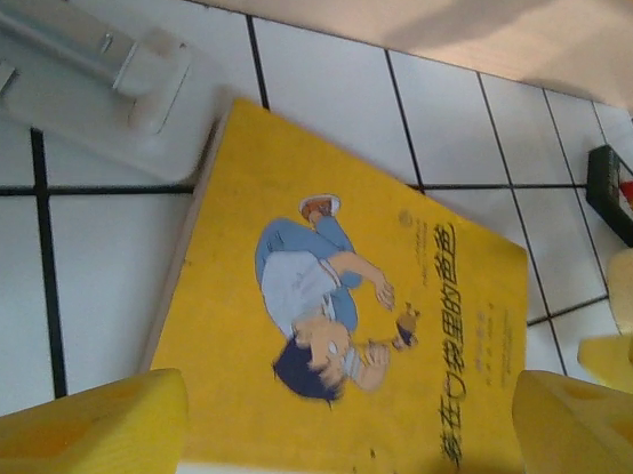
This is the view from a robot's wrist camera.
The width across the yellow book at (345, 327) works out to 5.6 in.
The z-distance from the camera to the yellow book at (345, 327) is 8.0 in.
